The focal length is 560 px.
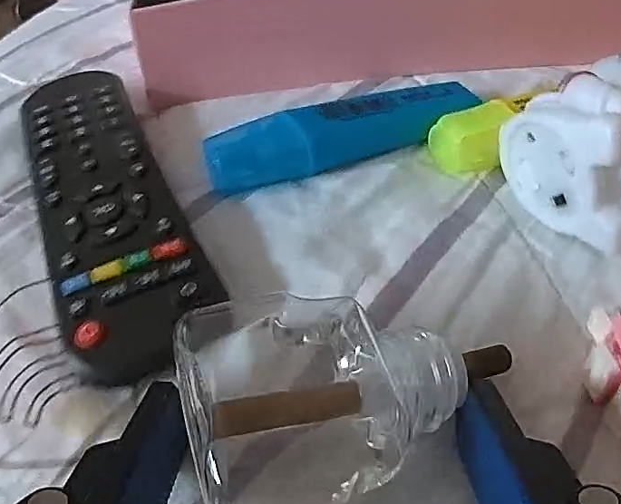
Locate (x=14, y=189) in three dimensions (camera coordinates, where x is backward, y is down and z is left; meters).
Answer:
(-0.179, -0.022, 0.106)

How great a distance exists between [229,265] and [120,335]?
3.8cm

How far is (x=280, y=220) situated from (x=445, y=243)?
4.8 centimetres

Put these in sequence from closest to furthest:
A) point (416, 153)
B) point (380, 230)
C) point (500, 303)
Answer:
point (500, 303), point (380, 230), point (416, 153)

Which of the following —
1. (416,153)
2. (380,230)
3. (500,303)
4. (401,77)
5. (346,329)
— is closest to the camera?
(346,329)

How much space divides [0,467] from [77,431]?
0.022 meters

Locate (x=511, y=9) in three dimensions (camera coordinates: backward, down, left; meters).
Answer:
(-0.211, -0.103, -0.085)

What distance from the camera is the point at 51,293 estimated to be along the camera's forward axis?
0.448 ft

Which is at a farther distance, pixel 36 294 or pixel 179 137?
pixel 179 137

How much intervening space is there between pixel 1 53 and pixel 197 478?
0.274m

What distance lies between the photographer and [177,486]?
108 millimetres

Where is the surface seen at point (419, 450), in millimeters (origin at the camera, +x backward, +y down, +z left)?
(-111, 42, -23)

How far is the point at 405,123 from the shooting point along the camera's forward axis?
0.183 m

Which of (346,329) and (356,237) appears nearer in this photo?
(346,329)

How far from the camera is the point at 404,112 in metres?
0.184

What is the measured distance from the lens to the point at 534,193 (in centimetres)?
16.1

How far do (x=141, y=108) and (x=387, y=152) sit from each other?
0.103m

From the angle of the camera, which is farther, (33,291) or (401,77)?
(401,77)

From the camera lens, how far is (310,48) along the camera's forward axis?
0.686ft

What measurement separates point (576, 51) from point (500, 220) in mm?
128

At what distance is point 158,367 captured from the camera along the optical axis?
0.126 metres

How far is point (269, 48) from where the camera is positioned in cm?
20.6

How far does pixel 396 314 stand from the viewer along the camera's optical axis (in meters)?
0.138
